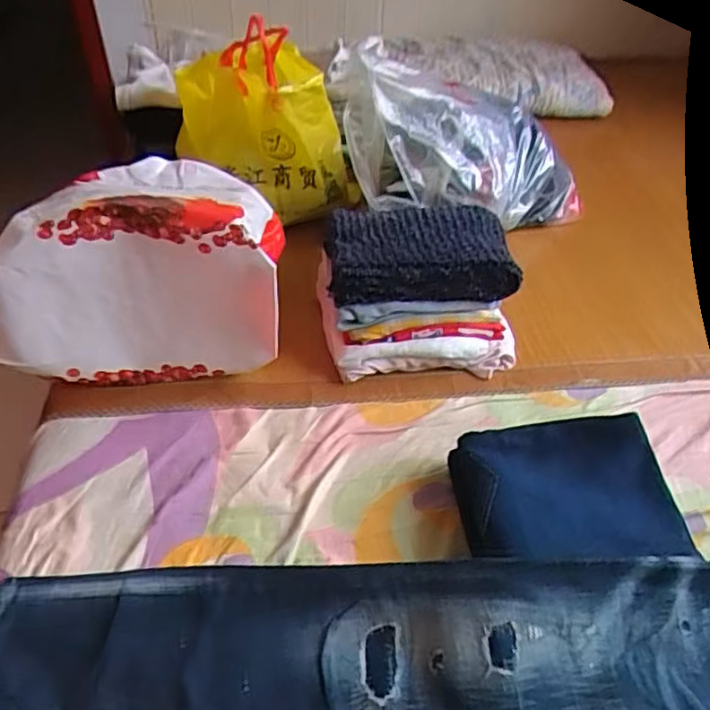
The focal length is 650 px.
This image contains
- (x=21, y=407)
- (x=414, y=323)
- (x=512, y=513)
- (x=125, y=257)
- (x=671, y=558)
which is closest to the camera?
(x=671, y=558)

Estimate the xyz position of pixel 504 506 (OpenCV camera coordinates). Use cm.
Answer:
(17.8, 18.0, 77.5)

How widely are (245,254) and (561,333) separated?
0.59m

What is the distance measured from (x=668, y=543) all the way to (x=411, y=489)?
30.9 cm

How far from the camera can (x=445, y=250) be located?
3.234 feet

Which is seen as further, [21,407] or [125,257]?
[21,407]

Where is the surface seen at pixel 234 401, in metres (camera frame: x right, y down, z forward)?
(-0.178, 0.068, 0.960)

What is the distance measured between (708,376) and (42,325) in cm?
100.1

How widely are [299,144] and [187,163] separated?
253 mm

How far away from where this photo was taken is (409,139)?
1.05 meters

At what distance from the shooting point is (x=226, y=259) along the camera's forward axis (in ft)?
2.87

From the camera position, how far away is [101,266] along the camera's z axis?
0.87m

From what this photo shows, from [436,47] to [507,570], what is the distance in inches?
61.84

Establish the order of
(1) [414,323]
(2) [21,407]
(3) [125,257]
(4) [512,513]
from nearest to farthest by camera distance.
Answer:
(4) [512,513], (3) [125,257], (1) [414,323], (2) [21,407]

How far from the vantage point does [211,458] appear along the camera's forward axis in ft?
2.87

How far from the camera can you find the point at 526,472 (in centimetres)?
80.8

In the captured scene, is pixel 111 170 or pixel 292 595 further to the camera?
pixel 111 170

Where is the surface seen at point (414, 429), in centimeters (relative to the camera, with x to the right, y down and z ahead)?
(8.6, 10.8, 93.9)

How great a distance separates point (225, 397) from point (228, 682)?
1.337 ft

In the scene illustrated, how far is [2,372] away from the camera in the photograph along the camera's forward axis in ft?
5.74

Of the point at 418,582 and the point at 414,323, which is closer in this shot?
the point at 418,582

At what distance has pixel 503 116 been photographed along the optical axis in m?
1.18

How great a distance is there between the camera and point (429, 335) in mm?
1004
